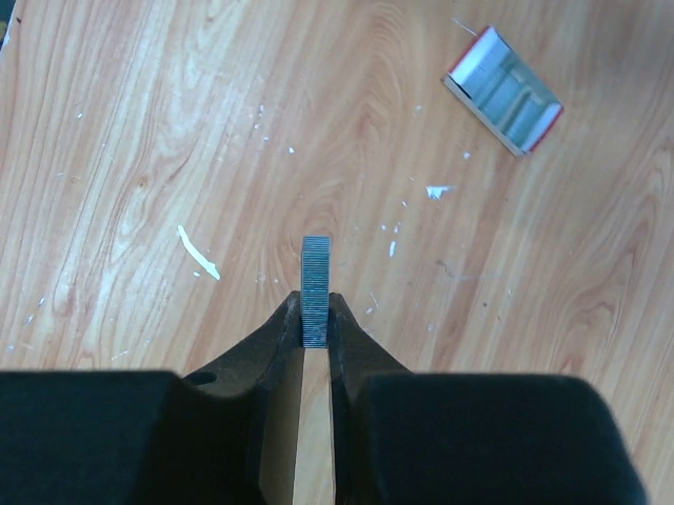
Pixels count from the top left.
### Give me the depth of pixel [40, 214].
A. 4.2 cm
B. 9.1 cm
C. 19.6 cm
C

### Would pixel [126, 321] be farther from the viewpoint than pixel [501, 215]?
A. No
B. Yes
A

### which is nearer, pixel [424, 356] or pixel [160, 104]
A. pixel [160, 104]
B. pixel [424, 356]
A

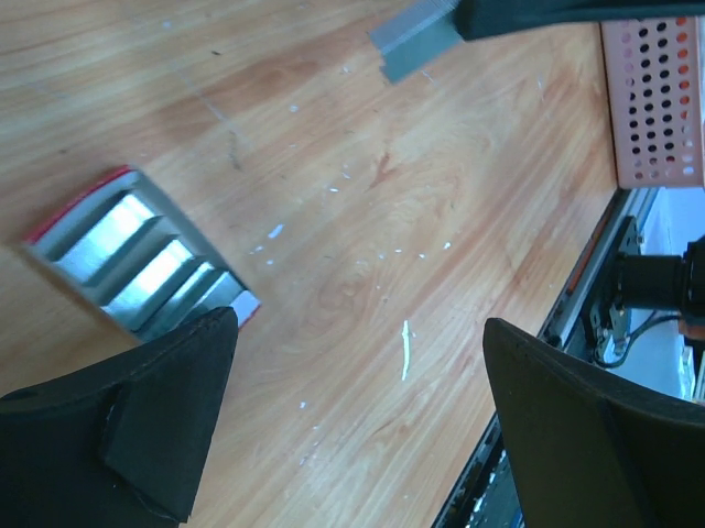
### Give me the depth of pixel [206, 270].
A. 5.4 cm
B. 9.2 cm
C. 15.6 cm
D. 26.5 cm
C

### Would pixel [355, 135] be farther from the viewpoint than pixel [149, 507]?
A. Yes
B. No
A

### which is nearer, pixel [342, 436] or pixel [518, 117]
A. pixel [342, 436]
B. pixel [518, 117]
A

